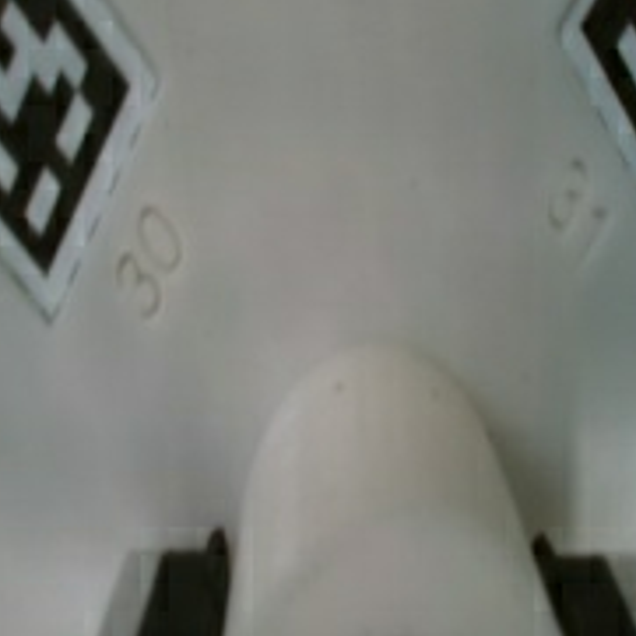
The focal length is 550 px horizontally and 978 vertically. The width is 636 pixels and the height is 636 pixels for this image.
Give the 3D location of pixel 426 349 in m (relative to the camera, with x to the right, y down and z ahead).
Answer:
(0.016, 0.003, 0.082)

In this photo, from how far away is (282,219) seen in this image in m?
0.08

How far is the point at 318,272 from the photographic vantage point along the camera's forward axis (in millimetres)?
80

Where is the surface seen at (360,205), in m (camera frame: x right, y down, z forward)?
(0.006, -0.009, 0.078)

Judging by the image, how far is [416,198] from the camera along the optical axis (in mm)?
77

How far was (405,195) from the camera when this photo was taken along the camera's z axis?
0.254 feet

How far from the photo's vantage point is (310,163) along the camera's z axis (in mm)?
77

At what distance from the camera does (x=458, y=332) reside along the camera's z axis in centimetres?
8.1

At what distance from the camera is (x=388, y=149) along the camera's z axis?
7.6 centimetres

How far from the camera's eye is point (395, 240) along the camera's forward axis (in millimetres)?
79

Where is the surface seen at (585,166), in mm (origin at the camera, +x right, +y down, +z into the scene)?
(37, -12, 76)

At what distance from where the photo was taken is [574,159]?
0.250 feet
